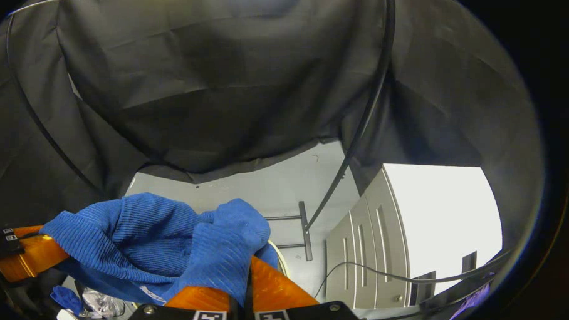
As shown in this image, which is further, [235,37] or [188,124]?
[188,124]

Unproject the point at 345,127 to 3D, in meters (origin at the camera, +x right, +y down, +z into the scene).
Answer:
(0.362, -0.213, 1.122)

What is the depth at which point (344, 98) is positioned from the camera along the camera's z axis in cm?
95.8

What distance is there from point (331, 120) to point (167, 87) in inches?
32.98

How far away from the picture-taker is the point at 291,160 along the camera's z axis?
1102mm

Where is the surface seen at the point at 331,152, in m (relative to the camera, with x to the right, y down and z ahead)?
(0.284, -0.051, 1.172)

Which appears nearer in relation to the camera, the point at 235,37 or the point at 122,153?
the point at 235,37

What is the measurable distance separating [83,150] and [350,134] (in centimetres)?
142.8

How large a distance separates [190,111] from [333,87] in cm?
67.0

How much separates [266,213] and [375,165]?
2.104 feet

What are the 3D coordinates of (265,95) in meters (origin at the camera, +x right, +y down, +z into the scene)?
(-0.070, -0.307, 0.801)

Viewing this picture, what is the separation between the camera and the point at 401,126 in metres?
0.840

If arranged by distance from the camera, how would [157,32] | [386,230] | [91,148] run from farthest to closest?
1. [91,148]
2. [157,32]
3. [386,230]

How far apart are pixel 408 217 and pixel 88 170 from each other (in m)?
1.220

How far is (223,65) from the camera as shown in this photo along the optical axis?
0.665 metres

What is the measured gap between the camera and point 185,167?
907 millimetres

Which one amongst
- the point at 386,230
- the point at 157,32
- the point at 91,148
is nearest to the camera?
the point at 386,230

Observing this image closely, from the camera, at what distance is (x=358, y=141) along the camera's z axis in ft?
1.426

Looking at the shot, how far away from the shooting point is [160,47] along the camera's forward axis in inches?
21.27

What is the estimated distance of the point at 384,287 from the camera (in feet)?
0.985

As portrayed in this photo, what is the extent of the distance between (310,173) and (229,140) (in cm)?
46.4

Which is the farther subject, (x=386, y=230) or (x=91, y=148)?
(x=91, y=148)

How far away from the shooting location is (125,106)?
0.621 meters
